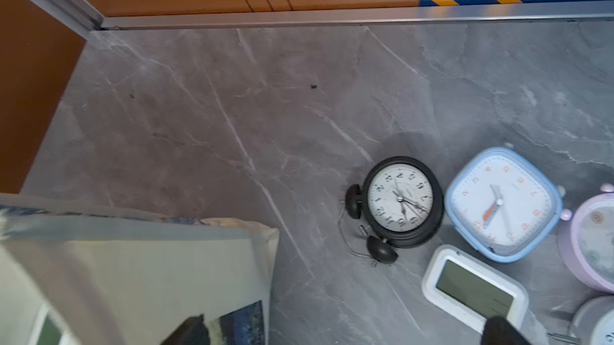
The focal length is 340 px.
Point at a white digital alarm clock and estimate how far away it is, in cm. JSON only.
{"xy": [477, 293], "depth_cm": 31.8}
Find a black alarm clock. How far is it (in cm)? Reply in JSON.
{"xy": [396, 198], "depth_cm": 35.8}
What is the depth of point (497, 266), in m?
0.348
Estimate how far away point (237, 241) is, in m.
0.322
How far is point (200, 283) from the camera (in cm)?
25.4
